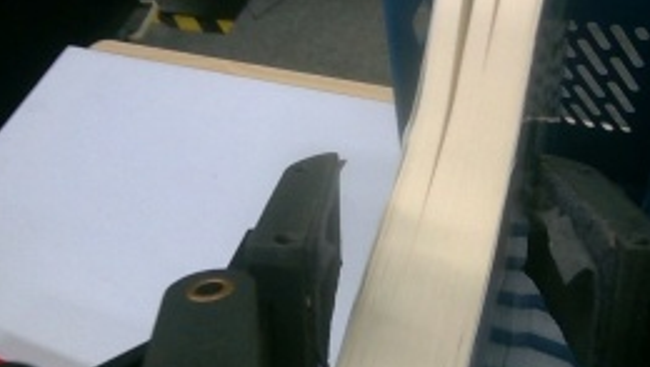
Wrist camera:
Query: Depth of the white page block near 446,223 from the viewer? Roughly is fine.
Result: 0.08 metres.
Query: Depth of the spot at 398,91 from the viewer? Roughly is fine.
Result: 0.17 metres.
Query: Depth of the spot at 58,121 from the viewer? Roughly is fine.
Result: 0.57 metres.
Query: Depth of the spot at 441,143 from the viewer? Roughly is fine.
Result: 0.09 metres.
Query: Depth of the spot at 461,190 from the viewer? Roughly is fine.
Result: 0.08 metres.
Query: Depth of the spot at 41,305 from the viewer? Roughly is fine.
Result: 0.46 metres.
